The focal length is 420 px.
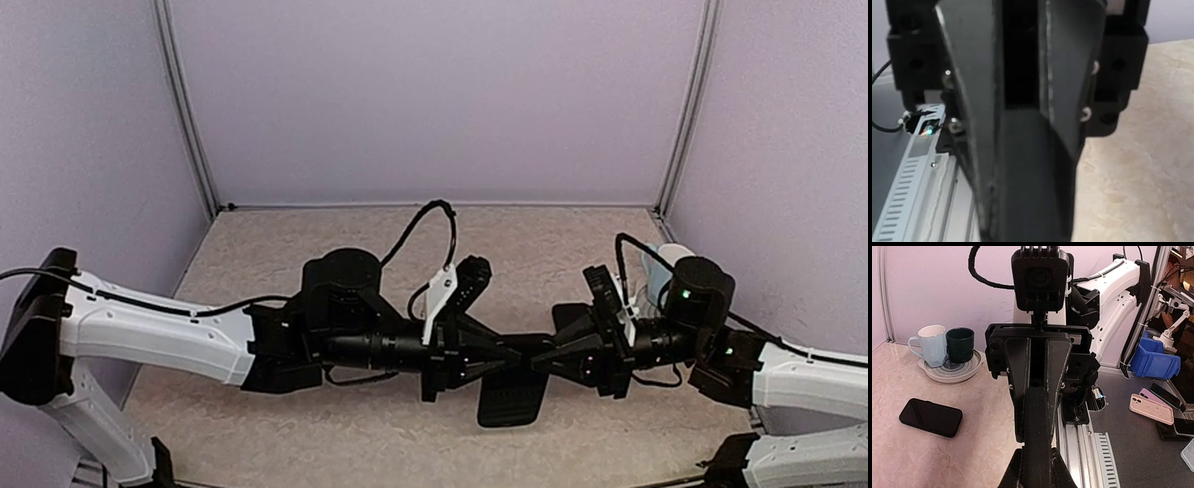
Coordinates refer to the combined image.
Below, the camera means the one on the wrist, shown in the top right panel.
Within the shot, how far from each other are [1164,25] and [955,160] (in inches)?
19.57

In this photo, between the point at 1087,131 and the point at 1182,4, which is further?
the point at 1182,4

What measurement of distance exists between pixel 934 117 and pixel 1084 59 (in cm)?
55.8

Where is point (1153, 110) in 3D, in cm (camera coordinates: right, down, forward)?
(16.9, -1.5, 57.8)

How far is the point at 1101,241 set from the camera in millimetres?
401

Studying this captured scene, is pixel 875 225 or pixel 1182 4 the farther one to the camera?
pixel 1182 4

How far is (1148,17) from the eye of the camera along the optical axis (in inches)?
30.98

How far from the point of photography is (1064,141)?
0.358 feet

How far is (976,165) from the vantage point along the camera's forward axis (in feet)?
0.344

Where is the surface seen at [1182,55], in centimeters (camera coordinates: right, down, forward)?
(26.1, -11.2, 70.4)

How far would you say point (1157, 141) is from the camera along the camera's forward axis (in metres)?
0.518

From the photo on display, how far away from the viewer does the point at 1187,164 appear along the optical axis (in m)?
0.472

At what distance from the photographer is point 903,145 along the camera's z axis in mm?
597

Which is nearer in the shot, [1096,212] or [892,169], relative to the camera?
[1096,212]

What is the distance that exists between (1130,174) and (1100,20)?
1.210ft

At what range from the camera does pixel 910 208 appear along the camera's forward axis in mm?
479
